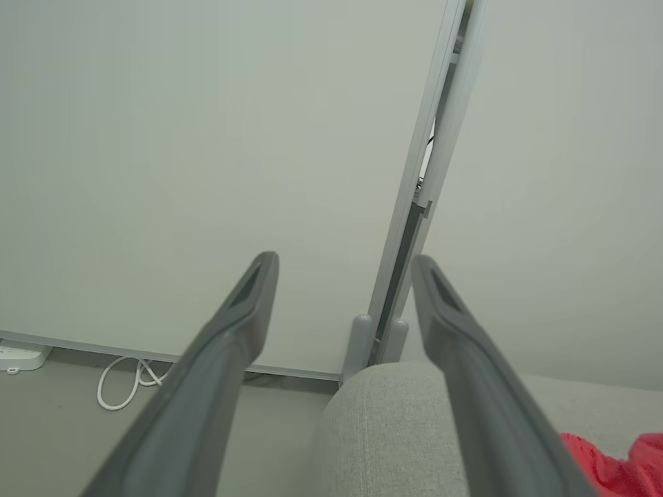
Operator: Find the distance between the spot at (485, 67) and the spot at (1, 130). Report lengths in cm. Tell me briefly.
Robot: The distance is about 81.8 cm.
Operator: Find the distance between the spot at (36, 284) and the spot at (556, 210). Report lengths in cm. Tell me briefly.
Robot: The distance is about 102.9 cm.
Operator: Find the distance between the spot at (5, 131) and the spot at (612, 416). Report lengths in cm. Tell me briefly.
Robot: The distance is about 97.0 cm.
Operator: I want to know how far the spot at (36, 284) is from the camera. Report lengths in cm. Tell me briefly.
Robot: I'd estimate 67.3 cm.
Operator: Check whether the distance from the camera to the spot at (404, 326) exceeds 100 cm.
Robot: No
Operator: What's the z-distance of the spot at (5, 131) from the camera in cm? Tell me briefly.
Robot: It's 56.6 cm away.
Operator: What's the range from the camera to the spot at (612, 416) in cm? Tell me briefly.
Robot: 35.5 cm.
